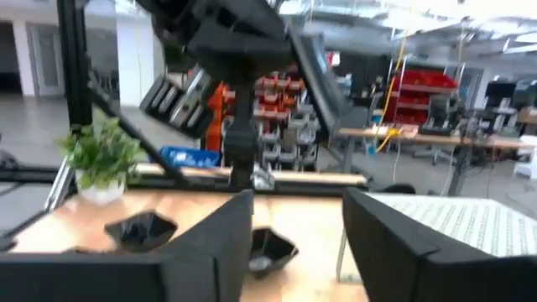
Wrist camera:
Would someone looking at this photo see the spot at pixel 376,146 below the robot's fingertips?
No.

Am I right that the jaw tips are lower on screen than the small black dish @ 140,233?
No.

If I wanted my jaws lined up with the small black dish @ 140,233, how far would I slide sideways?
9.1 in to the left.

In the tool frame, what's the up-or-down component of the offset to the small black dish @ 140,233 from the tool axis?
Should be 9.2 in down.

